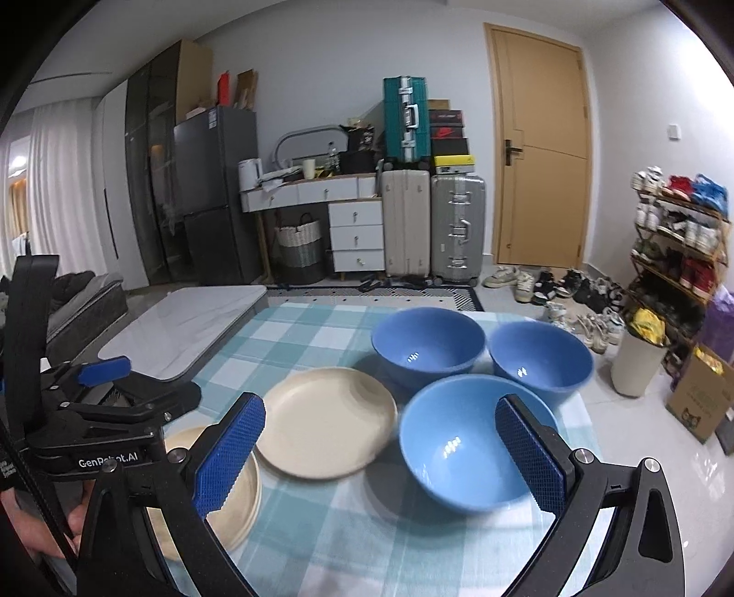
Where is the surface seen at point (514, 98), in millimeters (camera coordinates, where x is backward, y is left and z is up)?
(-1507, -1061, 1714)

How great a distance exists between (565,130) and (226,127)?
2632 millimetres

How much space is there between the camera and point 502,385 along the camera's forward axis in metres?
0.302

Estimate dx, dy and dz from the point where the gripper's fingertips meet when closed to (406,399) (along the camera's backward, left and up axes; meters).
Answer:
(-0.278, -0.039, -0.084)

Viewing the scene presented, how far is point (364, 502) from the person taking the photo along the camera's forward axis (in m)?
0.264

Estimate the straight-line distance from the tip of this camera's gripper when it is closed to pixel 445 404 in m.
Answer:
0.206

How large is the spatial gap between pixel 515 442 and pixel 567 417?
13.80 inches

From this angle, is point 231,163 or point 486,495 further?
point 231,163

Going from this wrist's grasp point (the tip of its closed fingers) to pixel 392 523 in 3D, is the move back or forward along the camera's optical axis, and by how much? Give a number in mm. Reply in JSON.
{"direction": "forward", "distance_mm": 110}

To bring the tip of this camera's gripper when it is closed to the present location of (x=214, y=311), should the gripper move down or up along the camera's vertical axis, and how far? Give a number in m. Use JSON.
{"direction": "up", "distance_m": 0.061}

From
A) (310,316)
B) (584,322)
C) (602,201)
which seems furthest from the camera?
(602,201)

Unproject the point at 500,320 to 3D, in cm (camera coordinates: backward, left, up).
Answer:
(-58.3, -26.8, -0.5)

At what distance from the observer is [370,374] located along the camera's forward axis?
0.460 metres

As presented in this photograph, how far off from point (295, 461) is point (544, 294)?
1741mm

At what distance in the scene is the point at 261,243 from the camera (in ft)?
6.682

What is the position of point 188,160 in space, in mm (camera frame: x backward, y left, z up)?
(-1519, 1447, 1192)

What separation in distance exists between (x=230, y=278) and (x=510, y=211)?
2.298 m

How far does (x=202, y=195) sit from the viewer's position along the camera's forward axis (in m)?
1.657

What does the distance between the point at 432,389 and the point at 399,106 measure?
5.673ft

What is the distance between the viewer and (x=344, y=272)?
1965 mm

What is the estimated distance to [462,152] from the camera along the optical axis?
5.028ft

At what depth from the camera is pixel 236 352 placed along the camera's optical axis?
0.525 meters

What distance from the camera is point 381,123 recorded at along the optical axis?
1743mm

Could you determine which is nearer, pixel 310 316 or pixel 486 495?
pixel 486 495

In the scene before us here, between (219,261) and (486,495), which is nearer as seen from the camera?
(486,495)

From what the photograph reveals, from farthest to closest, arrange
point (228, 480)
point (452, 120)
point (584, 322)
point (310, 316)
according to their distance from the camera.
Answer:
point (452, 120)
point (584, 322)
point (310, 316)
point (228, 480)

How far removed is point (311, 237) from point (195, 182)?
3.477 feet
